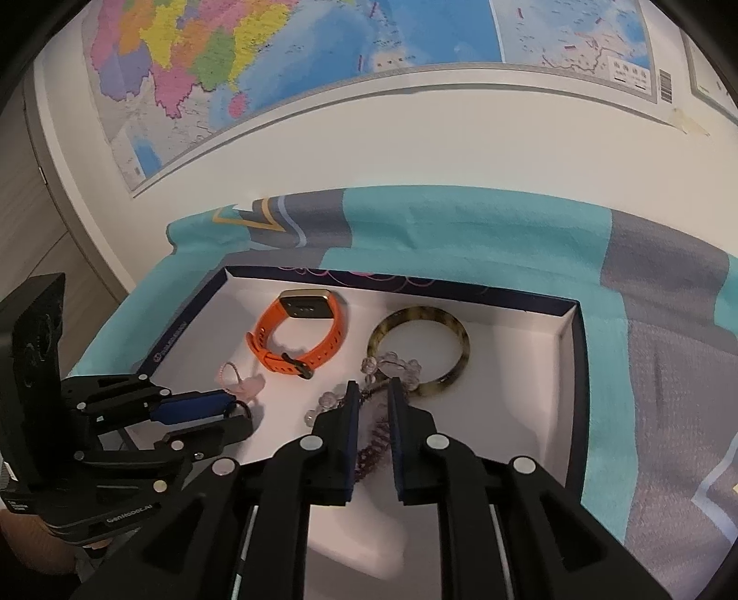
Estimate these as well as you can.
From where the picture was taken, the spot at (575,197) is about eighteen centimetres away.
The distance from the camera to the spot at (498,362) is fifteen centimetres.
Relative to the camera, the spot at (341,526) sits at a depth of eleven centimetres.
The spot at (367,173) has a depth from the camera of twenty-five centimetres.
In the real scene, the spot at (248,518) and the spot at (367,173) are separated by twenty-eight centimetres, point to point.
distance from the spot at (201,312) to the spot at (358,189) is roughly nineteen centimetres
In the real scene, the spot at (575,197) and the spot at (498,362) are separated by sixteen centimetres, point to point.
Between the spot at (201,312) and the spot at (248,518), the object deeper in the scene is the spot at (201,312).
